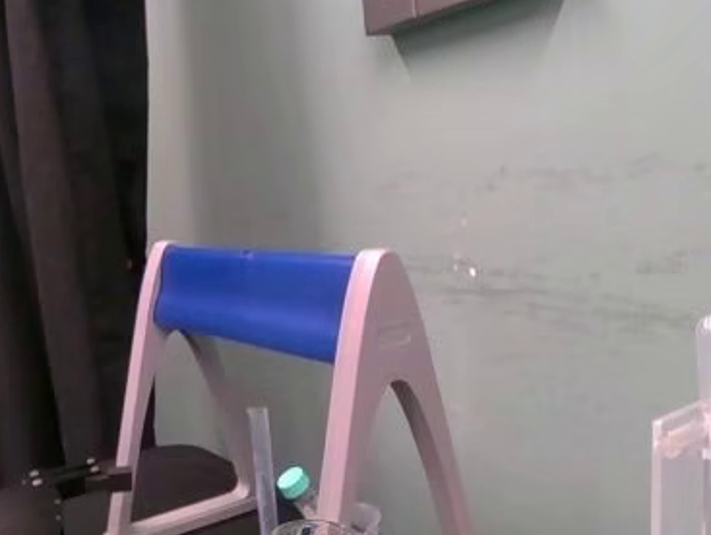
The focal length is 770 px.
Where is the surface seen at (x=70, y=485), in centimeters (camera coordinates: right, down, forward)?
(-19.8, 15.2, 50.4)

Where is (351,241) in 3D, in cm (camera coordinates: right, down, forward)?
(-0.8, -3.5, 107.3)

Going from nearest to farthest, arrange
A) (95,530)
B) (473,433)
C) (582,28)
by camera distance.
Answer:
(95,530) < (582,28) < (473,433)

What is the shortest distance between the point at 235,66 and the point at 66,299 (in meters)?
0.48

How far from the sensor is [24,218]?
1032 mm

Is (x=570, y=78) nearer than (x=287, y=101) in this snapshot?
Yes

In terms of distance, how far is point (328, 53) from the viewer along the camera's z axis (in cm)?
105.8

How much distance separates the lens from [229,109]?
1265mm

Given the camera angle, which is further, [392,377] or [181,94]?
[181,94]

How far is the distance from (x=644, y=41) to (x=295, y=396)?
738mm

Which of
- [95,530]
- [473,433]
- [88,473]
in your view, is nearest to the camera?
[88,473]

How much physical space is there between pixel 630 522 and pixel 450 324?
295mm

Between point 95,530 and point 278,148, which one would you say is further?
point 278,148

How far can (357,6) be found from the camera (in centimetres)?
100.2

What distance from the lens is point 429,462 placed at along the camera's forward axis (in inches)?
20.20

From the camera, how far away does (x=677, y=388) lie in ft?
2.42

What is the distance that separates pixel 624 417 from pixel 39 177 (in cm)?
75.9

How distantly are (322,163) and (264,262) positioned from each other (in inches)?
22.34

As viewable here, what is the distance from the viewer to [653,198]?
0.74m

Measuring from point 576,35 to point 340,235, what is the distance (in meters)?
0.43

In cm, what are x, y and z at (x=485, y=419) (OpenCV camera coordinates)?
(15.2, 18.2, 92.3)

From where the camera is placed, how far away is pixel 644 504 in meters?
0.78

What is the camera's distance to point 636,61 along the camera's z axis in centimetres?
73.3
